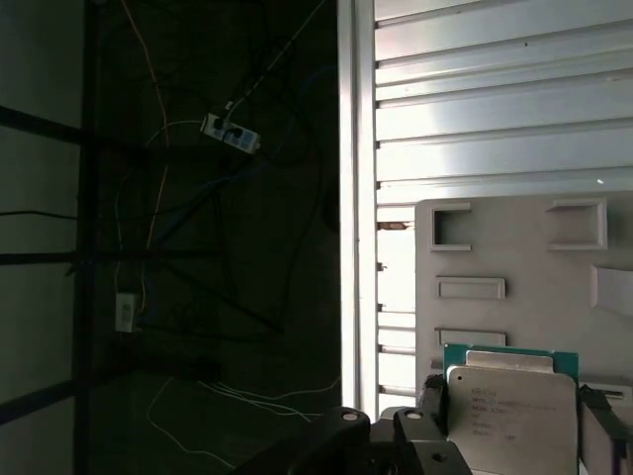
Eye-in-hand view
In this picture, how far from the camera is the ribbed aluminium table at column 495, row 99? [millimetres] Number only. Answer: 340
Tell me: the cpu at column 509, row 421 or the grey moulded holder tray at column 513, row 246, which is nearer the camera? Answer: cpu
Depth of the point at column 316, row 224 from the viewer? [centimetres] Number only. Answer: 115.4
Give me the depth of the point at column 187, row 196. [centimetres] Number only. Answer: 131.3
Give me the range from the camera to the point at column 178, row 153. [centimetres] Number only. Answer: 132.5
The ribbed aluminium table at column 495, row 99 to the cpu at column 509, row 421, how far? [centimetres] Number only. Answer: 29.5
